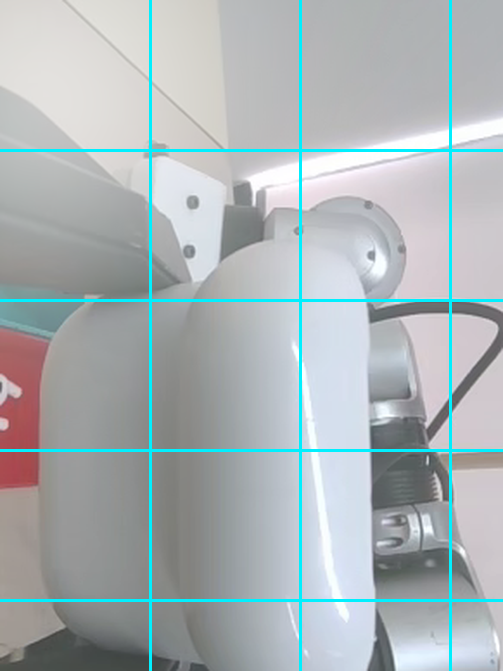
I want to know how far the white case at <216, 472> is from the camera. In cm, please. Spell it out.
Seven centimetres.
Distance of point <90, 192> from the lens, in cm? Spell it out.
Seven centimetres.
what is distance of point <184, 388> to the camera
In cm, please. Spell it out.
Eight centimetres.
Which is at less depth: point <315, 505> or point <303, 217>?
Point <315, 505>.
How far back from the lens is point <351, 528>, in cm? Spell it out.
Eight centimetres.
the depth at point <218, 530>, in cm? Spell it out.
Seven centimetres.
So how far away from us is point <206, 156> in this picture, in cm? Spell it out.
Sixty-six centimetres.
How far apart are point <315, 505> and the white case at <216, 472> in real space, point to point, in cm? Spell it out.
One centimetre.
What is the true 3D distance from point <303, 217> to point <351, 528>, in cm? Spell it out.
Twenty-five centimetres.
